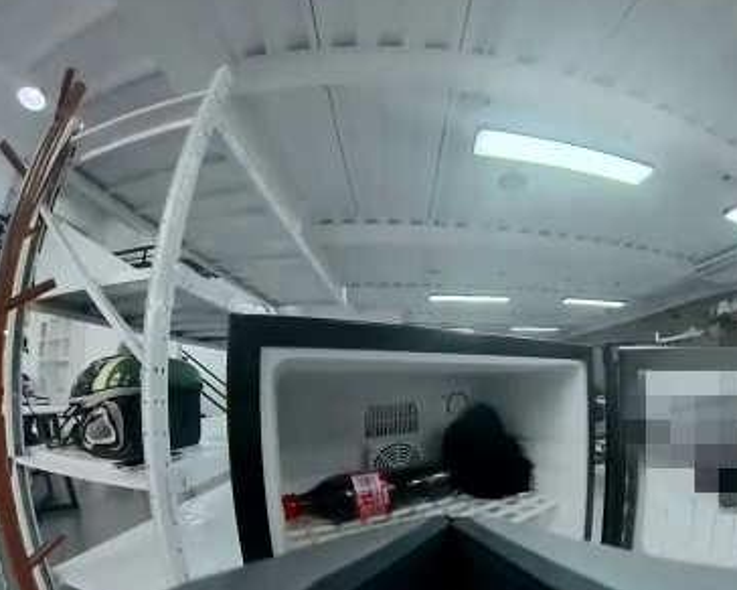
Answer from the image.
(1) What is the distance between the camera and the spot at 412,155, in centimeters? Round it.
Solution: Approximately 230 cm.
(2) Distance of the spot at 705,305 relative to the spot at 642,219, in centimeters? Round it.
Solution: Approximately 210 cm.
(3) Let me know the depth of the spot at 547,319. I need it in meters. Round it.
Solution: Approximately 4.34 m.
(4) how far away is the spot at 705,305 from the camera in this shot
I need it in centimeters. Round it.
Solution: Approximately 273 cm.
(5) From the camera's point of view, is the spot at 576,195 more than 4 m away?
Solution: No.
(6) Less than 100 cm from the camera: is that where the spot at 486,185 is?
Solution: No.
